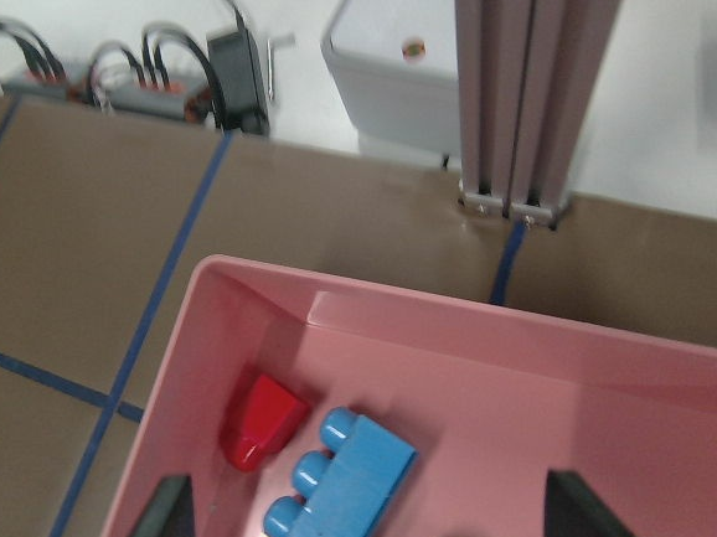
How far is it from the fingertips to the blue block? A rough figure will do.
Answer: About 19 centimetres
